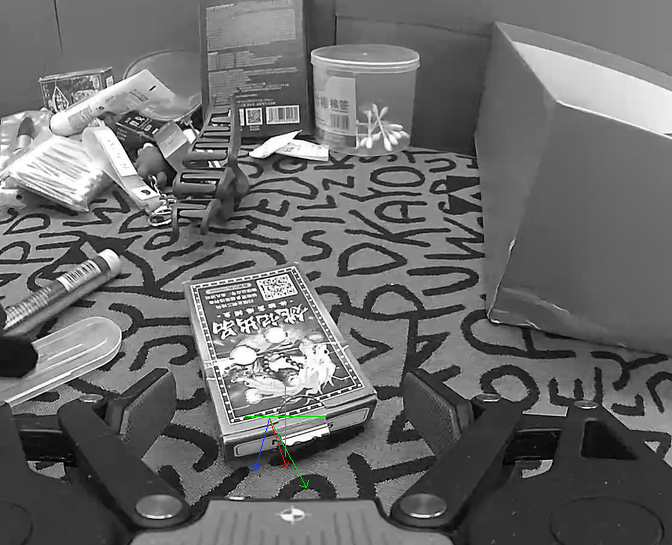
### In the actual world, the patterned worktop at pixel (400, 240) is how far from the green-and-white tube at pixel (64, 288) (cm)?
20.0cm

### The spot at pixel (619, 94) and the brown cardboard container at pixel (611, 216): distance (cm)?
27.3cm

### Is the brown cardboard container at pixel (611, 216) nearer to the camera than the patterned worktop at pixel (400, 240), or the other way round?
the brown cardboard container

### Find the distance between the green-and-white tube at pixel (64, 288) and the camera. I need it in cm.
20.5cm

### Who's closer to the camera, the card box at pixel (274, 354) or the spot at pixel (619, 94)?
the card box at pixel (274, 354)

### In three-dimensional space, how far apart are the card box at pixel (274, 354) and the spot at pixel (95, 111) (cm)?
32.3cm

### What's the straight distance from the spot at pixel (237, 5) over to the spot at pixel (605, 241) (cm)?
34.9cm

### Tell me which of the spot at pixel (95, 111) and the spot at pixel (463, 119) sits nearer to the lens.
the spot at pixel (95, 111)

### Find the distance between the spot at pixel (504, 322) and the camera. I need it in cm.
22.2cm

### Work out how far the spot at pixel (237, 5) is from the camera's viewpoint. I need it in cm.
34.5cm

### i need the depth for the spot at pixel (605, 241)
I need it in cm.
17.7cm

